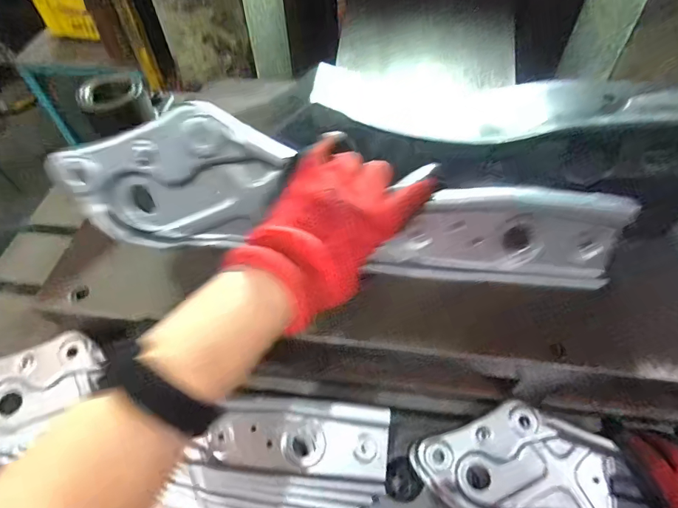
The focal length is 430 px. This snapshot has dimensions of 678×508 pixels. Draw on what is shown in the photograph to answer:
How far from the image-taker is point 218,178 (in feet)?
1.085

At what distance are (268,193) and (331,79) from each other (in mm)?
983

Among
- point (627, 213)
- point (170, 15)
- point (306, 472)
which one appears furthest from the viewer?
point (170, 15)

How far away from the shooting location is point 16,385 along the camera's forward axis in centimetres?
45.0

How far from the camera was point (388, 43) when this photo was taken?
1133 mm

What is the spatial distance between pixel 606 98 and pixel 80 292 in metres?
0.594

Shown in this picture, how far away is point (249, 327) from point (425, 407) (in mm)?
343

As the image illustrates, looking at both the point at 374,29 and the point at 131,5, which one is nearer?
the point at 131,5

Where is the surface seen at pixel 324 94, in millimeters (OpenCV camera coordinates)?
(-40, -437, 1185)

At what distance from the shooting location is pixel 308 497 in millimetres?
417

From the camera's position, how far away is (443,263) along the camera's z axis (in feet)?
1.205

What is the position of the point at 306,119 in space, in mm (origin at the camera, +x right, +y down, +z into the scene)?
(-33, -136, 434)

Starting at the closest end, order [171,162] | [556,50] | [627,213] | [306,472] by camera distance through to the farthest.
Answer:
[171,162] < [627,213] < [306,472] < [556,50]

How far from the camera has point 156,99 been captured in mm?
545

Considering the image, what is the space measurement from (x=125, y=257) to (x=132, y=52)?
33.62 inches

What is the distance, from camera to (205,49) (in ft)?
2.819

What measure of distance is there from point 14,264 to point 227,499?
519mm

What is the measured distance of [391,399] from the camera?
1.723ft

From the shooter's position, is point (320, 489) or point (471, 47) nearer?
point (320, 489)

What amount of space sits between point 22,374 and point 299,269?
378 mm

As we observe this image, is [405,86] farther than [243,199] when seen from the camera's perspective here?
Yes

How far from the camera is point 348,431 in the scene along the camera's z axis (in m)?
0.431

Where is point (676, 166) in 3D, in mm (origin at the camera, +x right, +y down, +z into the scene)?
(330, -86, 422)
